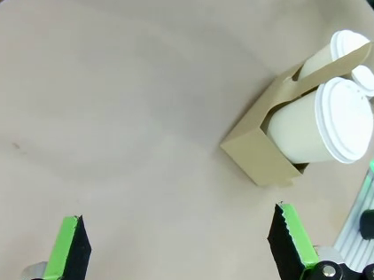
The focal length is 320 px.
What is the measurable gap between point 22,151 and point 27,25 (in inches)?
6.83

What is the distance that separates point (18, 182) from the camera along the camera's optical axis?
0.323 m

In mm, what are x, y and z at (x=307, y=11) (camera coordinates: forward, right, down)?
(617, 260, -273)

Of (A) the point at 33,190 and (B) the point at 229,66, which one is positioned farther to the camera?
(B) the point at 229,66

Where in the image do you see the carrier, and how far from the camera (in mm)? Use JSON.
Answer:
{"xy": [262, 159], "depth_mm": 385}

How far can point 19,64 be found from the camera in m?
0.356

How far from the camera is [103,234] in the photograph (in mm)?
347

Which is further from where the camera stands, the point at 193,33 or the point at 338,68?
the point at 193,33

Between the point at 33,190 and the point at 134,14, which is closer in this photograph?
the point at 33,190

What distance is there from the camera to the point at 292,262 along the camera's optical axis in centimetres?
10.9

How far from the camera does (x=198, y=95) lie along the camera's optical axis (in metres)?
0.446

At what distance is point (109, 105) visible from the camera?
15.38 inches

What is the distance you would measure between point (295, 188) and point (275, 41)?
259mm

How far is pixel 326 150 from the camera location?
297 millimetres

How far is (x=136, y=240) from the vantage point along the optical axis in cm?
36.0

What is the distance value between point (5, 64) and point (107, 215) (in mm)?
226

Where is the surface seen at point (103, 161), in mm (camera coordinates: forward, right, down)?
(369, -98, 26)

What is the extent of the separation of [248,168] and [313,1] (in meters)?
0.459
